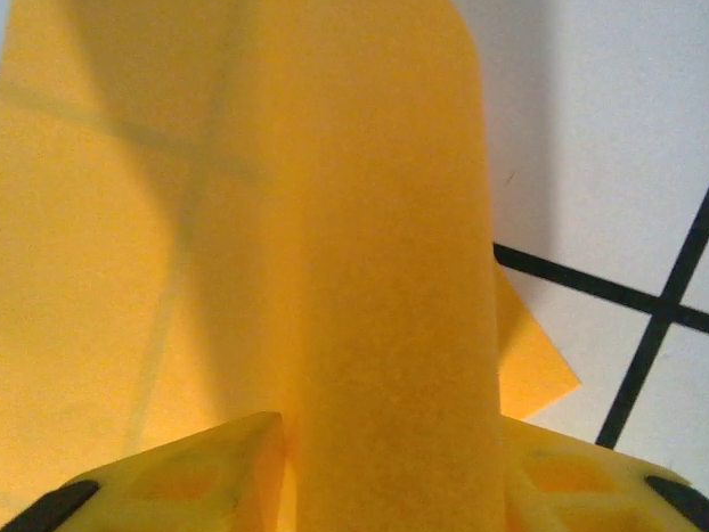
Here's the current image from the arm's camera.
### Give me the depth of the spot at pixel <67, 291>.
The depth is 10.7 cm.

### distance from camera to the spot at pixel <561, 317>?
Looks like 9.0 cm.

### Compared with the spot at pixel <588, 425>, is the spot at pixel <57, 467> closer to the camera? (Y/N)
N

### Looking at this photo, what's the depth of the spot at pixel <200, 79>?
Looks like 9.6 cm.

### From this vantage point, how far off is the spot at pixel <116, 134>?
10.0 cm from the camera.

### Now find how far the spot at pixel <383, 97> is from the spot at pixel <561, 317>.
5.6 cm

